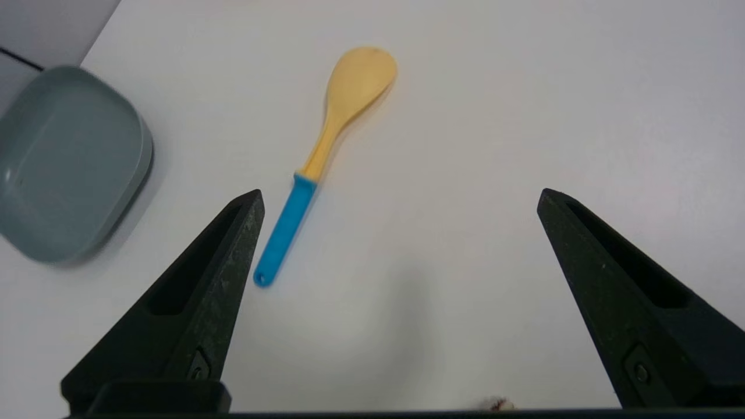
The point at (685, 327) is 15.0 cm above the table.
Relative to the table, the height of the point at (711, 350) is 15.4 cm.
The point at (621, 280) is 14.0 cm above the table.
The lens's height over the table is 23.6 cm.
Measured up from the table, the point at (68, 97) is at 1.7 cm.
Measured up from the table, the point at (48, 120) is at 1.7 cm.
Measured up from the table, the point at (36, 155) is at 1.5 cm.
